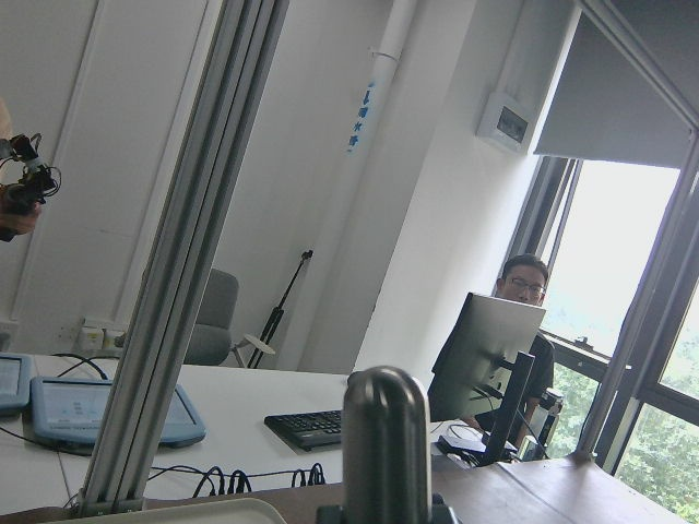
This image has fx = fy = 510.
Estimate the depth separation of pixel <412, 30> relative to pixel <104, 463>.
Taking pixel <104, 463> as the reference, pixel <412, 30> is farther away by 2.07 m.

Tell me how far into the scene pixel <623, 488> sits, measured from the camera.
From the viewpoint of this photo, pixel <623, 488> is 1.23 m away.

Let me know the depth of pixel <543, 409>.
Pixel <543, 409> sits 1.40 m from the camera.

